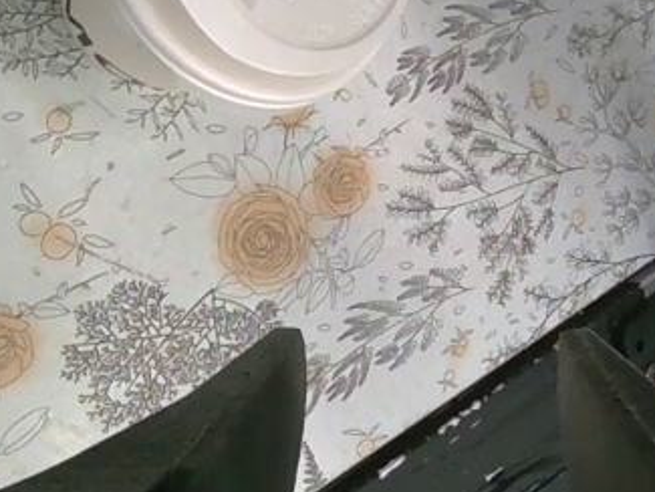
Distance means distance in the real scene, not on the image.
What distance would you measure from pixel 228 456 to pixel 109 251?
24.3 centimetres

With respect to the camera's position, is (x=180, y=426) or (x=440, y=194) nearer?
(x=180, y=426)

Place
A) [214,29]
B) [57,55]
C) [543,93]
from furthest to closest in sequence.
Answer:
1. [543,93]
2. [57,55]
3. [214,29]

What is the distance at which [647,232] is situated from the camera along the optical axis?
1.516 ft

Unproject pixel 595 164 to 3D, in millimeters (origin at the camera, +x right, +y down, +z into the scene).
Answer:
(141, -43, 440)

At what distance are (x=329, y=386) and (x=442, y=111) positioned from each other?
133 millimetres

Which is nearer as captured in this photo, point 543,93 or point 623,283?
point 543,93

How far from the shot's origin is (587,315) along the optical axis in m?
0.45

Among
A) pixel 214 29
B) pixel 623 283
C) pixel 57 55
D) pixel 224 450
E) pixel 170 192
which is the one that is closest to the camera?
pixel 224 450

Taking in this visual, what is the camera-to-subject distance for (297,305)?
365mm

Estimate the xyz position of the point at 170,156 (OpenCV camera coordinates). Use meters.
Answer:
(-0.058, -0.034, 0.336)

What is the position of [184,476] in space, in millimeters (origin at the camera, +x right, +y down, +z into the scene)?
(-13, 22, 85)

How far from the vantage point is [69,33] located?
317 mm

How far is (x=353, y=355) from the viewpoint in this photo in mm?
378

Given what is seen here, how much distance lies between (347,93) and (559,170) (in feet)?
0.41

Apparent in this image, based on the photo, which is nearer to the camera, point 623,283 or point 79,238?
point 79,238

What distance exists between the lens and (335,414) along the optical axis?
37.6 cm

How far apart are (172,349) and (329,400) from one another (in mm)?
73

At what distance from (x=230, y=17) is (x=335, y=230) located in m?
0.17

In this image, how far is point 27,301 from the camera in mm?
316

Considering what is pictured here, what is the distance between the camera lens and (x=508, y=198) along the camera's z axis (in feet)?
1.36

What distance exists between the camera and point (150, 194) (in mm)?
333

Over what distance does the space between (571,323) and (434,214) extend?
0.345 feet
